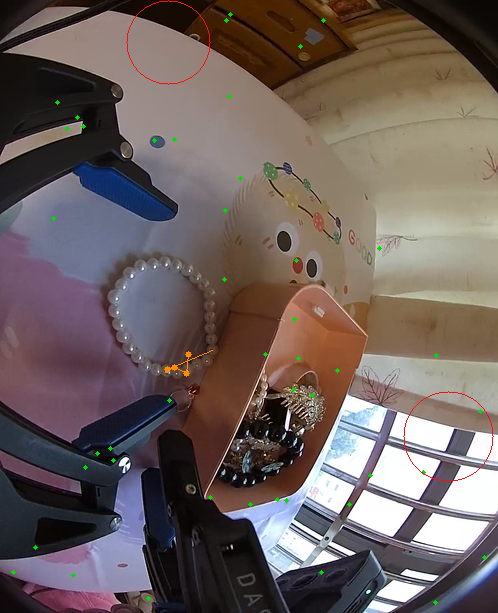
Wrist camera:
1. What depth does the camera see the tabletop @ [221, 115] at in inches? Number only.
5.7
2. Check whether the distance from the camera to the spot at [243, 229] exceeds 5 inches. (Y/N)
Y
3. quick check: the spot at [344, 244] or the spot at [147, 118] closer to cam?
spot at [147, 118]
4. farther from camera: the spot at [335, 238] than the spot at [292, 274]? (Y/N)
Y
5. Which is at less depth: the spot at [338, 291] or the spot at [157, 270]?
spot at [157, 270]
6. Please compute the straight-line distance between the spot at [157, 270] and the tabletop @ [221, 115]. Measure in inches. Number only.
5.4
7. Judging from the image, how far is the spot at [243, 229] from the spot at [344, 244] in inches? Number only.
6.2
